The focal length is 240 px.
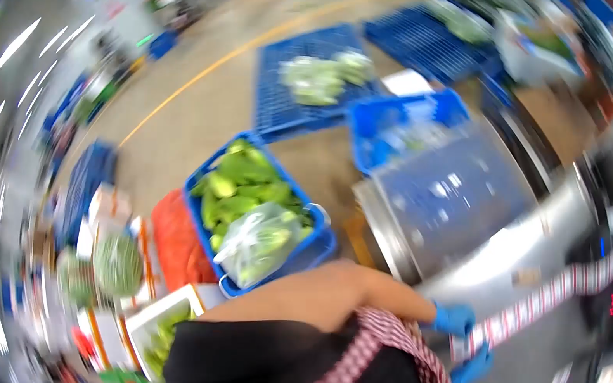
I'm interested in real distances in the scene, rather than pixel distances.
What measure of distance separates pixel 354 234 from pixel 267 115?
1089 mm

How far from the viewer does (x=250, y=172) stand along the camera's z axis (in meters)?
1.020

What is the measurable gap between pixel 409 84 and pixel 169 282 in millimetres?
2090

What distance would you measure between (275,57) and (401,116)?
51.03 inches

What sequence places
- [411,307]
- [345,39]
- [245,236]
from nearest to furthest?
[411,307], [245,236], [345,39]

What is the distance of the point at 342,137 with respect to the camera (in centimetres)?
157.5

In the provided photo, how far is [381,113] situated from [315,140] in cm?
48.6

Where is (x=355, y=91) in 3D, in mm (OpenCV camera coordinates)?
(344, -710, 1564)

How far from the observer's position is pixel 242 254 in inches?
27.91

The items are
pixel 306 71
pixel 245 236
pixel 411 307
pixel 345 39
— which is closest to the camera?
pixel 411 307

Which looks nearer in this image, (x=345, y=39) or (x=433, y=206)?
(x=433, y=206)

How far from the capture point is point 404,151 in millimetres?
1256

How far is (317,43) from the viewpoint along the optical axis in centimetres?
184.4

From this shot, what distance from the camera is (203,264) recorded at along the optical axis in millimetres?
1192

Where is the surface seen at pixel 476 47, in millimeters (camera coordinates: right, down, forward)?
(1362, -1178, 1296)

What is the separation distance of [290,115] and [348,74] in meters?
0.510

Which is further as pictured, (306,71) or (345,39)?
(345,39)

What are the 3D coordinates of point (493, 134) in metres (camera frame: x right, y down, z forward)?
(0.782, -0.244, 0.755)

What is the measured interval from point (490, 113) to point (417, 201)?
0.942 m

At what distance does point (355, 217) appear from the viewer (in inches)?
56.51

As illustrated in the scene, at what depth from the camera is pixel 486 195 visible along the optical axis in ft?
2.296

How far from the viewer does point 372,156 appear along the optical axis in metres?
1.448
